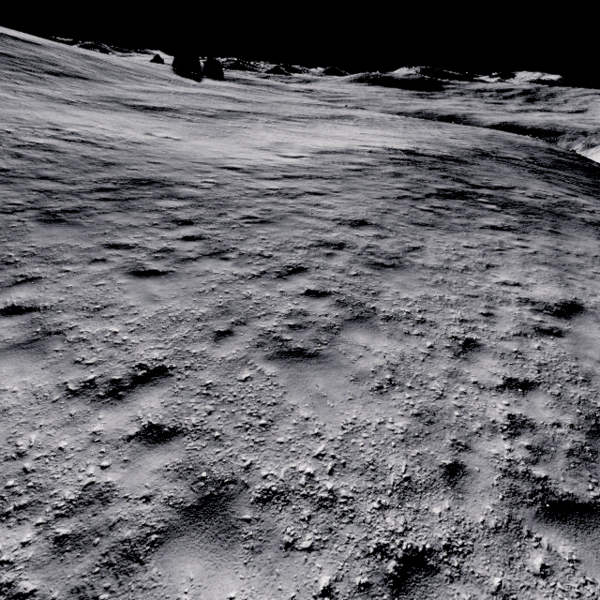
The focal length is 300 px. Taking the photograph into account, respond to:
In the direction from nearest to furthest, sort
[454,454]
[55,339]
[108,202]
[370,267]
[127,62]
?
[454,454] < [55,339] < [370,267] < [108,202] < [127,62]

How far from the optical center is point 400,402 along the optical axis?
4.70 meters

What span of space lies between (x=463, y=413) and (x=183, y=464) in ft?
13.4

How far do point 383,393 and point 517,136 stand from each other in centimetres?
4868

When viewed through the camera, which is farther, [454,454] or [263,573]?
[454,454]

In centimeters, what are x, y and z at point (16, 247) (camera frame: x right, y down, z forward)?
(-691, -129, 731)

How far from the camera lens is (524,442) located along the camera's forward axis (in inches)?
171

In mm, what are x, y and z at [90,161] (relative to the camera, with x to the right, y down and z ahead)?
(-9096, -6003, 13023)

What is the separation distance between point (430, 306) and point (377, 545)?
494 cm

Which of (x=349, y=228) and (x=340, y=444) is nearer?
(x=340, y=444)

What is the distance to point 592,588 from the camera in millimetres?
3084

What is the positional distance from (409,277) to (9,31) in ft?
251

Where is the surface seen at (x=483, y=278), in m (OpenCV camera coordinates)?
(4.99, -0.57, 8.16)

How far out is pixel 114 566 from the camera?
2910mm

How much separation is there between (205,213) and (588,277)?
40.0ft

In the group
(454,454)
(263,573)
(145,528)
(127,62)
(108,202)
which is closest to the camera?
(263,573)

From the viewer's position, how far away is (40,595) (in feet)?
8.90

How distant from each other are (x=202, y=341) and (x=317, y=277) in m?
3.26

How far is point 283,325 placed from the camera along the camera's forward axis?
5.88m

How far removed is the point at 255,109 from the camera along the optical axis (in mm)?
36906

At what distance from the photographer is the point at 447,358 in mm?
5555

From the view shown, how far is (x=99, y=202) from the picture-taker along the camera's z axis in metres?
9.88
